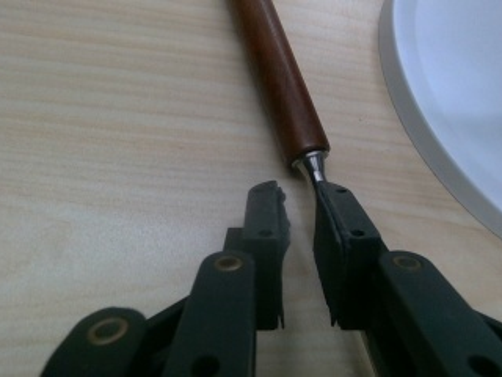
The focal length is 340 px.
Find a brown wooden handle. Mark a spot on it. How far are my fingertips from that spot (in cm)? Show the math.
Where the fingertips would meet: pixel (293, 211), depth: about 11.4 cm
Brown wooden handle: pixel (281, 87), depth: about 12.6 cm
Ahead = object depth - fingertip depth = 12.6 - 11.4 = 1.2 cm
Right of the fingertips: about -0.3 cm
Down from the fingertips: about -4.5 cm
Total distance = sqrt(ahead^2 + right^2 + down^2) = sqrt(1.2^2 + (-0.3)^2 + (-4.5)^2) = 4.7 cm
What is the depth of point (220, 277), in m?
0.065
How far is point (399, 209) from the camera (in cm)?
13.9
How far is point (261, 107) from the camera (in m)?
0.144
